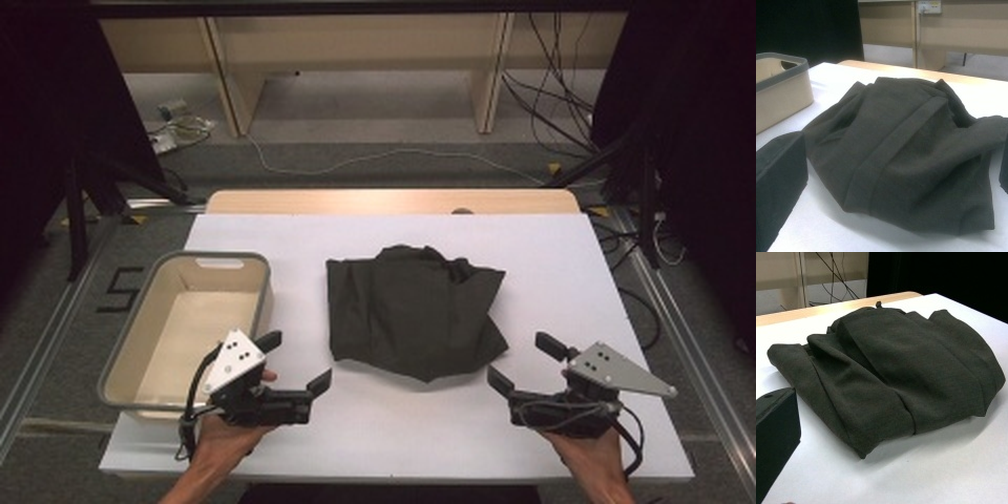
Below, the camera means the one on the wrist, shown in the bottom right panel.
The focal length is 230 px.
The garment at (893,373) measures 242 mm across.
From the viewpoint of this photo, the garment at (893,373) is 261 mm away.
